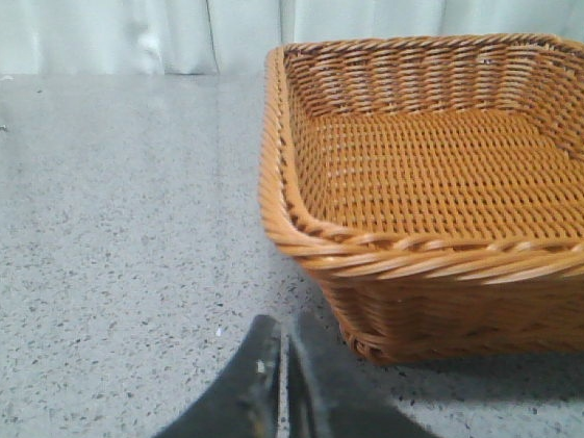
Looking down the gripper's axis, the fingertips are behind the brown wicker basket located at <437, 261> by 0.04 m.
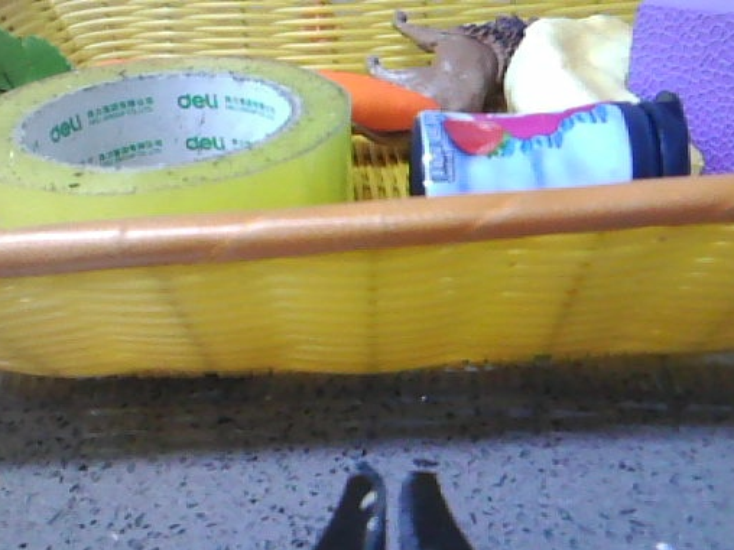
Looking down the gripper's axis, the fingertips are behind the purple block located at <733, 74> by 0.16 m.
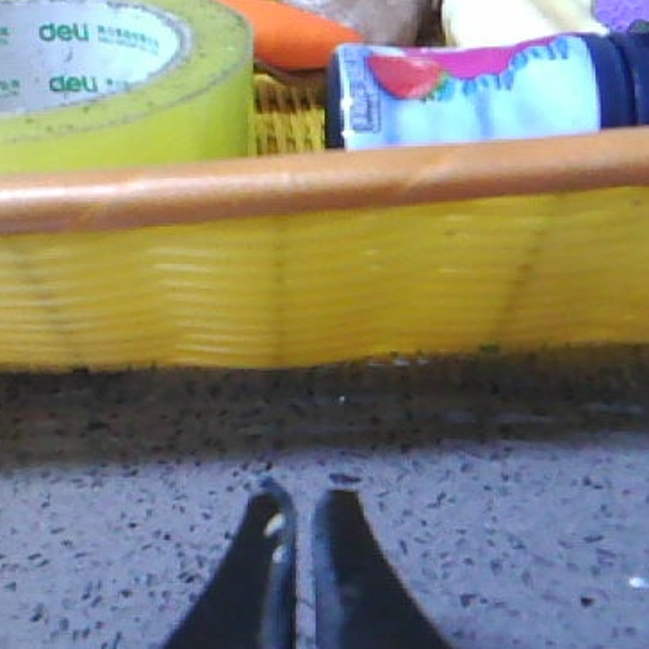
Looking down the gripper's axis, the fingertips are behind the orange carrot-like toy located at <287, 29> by 0.21 m.
